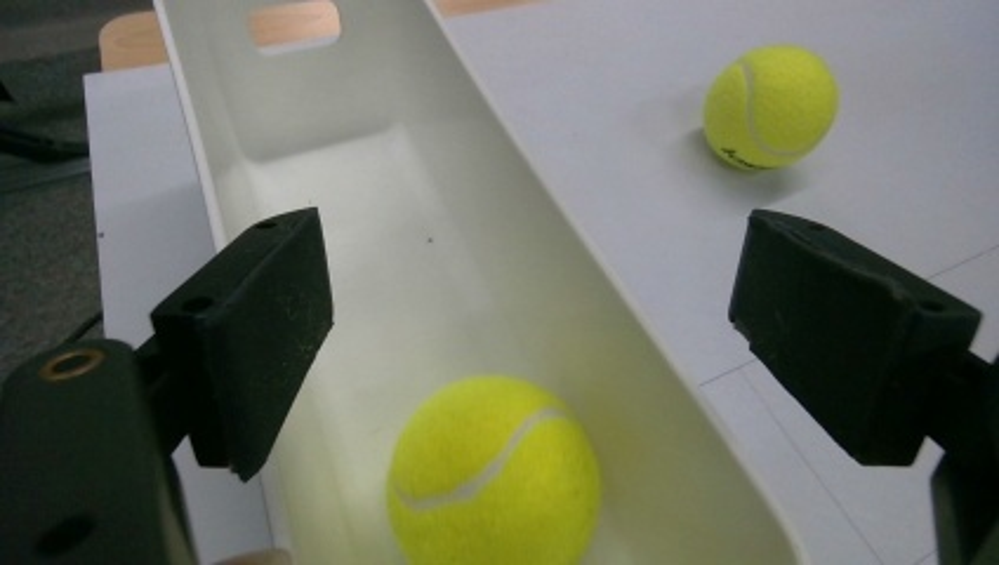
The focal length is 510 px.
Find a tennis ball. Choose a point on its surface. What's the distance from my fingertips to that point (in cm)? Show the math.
Where the fingertips would meet: pixel (522, 260), depth ≈ 10.8 cm
Tennis ball: pixel (771, 100), depth ≈ 26.0 cm
Forward = object depth - fingertip depth = 26.0 - 10.8 = 15.2 cm
Right of the fingertips ≈ 13.5 cm
Down from the fingertips ≈ -8.9 cm
Distance = √(forward² + right² + down²) = √(15.2² + 13.5² + (-8.9)²) = 22.2 cm
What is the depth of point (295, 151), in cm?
27.2
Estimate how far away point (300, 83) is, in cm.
25.3
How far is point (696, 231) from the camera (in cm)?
27.6
